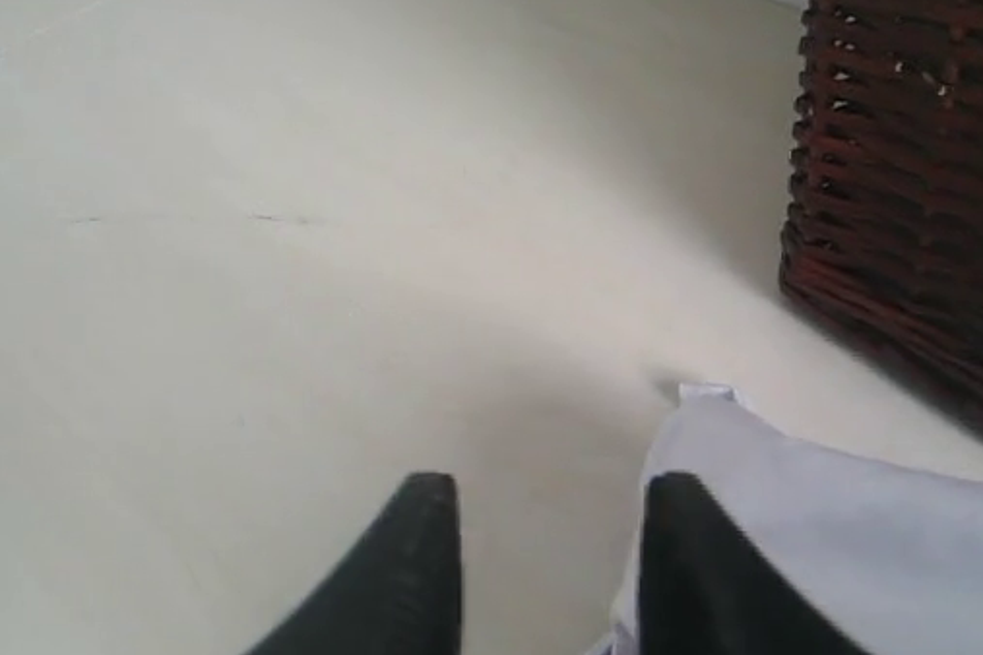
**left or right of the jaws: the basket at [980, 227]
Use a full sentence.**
Measured against the claw, the basket at [980, 227] lies right.

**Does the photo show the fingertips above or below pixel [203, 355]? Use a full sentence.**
The fingertips appear below pixel [203, 355] in the photo.

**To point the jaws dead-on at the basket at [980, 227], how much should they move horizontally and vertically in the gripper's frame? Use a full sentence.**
To center the basket at [980, 227] on the tool axis, the gripper moves 152 millimetres to the right and 28 millimetres down.

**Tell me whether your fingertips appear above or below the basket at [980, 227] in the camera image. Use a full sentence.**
In the camera image, the fingertips are below the basket at [980, 227].

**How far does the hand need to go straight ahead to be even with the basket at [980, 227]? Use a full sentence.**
Ignoring sideways offset, the basket at [980, 227] is ahead of the fingertips along the approach axis by 212 millimetres.

